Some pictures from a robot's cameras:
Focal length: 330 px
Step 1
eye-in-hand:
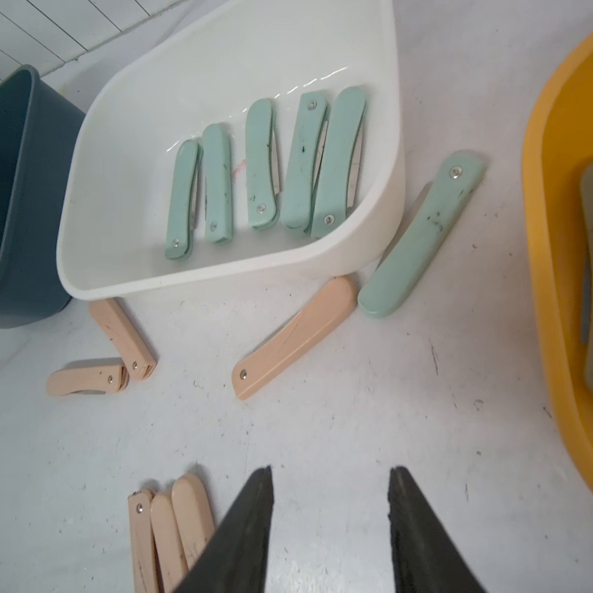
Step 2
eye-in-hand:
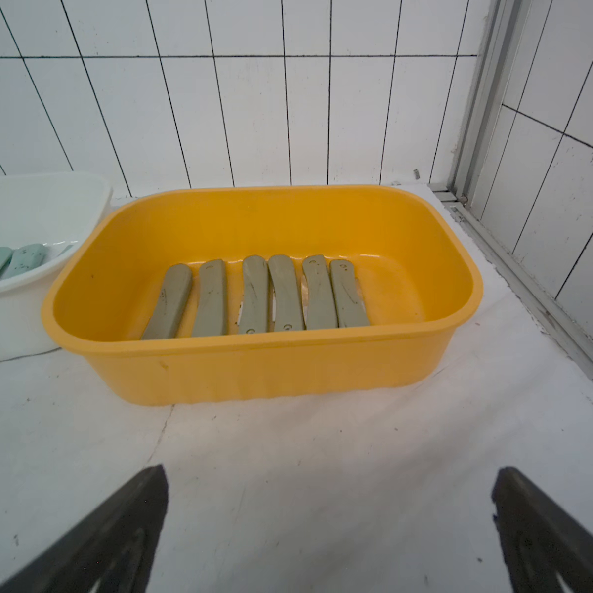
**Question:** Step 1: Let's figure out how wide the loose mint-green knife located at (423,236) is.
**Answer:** 2.0 centimeters

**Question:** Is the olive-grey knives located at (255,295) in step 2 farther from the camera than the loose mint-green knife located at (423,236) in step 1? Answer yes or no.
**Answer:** Yes

